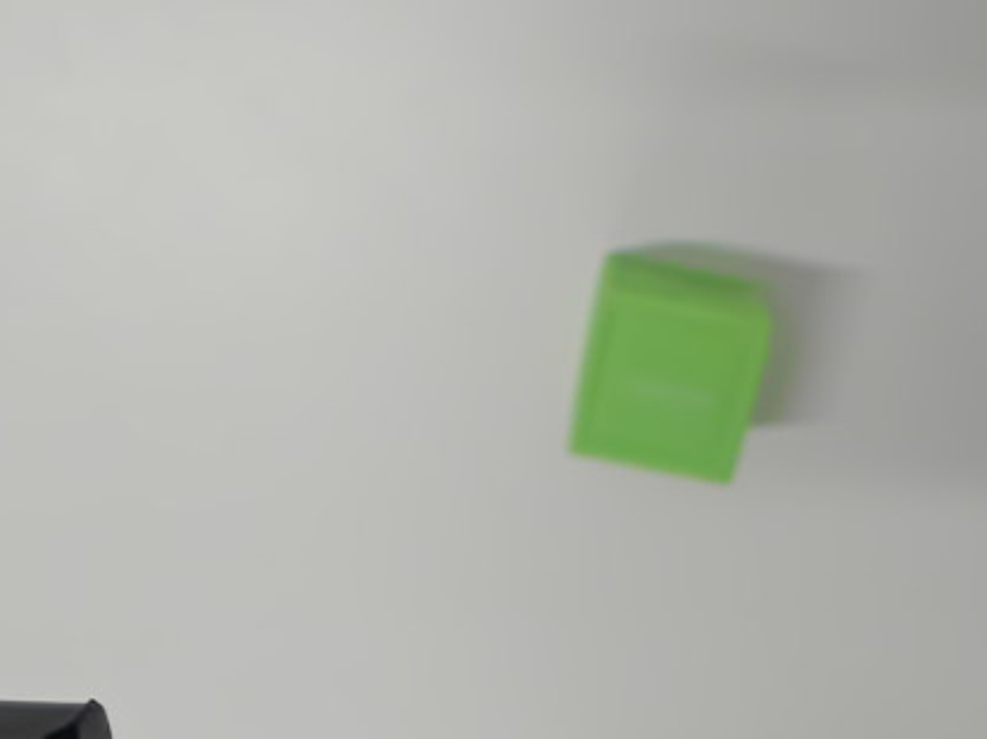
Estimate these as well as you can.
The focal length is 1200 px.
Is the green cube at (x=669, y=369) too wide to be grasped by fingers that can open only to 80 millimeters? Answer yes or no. no
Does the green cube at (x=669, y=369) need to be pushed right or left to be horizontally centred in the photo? left
